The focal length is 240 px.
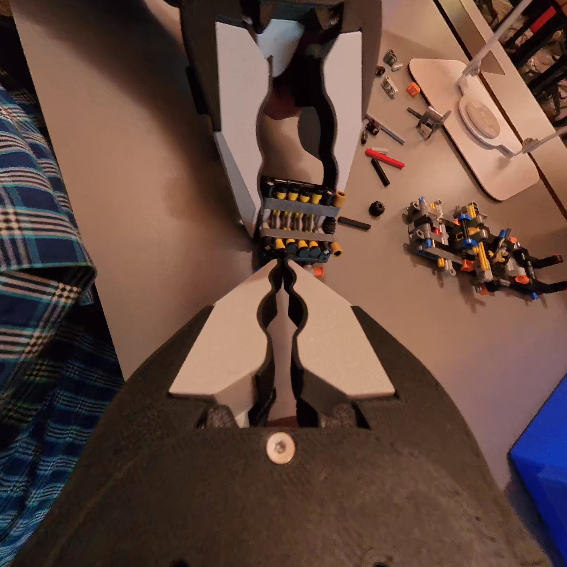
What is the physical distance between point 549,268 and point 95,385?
514 mm

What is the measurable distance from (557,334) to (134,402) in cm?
40.4

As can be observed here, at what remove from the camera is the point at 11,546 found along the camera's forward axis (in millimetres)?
171

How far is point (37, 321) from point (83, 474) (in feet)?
0.234

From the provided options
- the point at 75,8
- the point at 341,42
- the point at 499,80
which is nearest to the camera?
the point at 341,42

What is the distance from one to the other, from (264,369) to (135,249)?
0.380 feet

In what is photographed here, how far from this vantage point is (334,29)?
125 mm

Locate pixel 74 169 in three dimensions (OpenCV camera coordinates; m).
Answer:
(-0.123, -0.067, 0.140)

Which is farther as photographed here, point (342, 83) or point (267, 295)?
point (342, 83)

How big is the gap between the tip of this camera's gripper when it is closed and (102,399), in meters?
0.193

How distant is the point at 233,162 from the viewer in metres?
0.131

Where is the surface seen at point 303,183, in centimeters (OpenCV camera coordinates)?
(1.3, -6.6, 15.7)

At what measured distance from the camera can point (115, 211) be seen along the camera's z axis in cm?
14.1

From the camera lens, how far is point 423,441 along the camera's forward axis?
2.13 inches

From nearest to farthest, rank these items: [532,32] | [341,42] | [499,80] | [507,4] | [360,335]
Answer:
[360,335]
[341,42]
[499,80]
[507,4]
[532,32]

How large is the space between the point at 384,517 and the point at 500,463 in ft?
0.778

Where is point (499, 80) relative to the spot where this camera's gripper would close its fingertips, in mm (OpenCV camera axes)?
(385, -348, 273)

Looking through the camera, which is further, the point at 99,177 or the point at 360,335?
the point at 99,177

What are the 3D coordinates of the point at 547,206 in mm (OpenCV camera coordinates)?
(387, -113, 349)

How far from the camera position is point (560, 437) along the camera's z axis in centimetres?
18.1

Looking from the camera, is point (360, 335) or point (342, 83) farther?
point (342, 83)

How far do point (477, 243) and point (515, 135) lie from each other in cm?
30.2

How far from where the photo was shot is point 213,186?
169 millimetres

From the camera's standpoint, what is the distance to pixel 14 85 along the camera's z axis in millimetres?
172

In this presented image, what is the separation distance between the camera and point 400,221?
0.228m

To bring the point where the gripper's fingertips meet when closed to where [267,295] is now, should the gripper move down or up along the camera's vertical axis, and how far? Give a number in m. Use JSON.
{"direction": "down", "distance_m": 0.020}

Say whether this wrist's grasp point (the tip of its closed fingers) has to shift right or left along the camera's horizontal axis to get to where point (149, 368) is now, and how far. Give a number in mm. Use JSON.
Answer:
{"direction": "left", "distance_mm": 40}
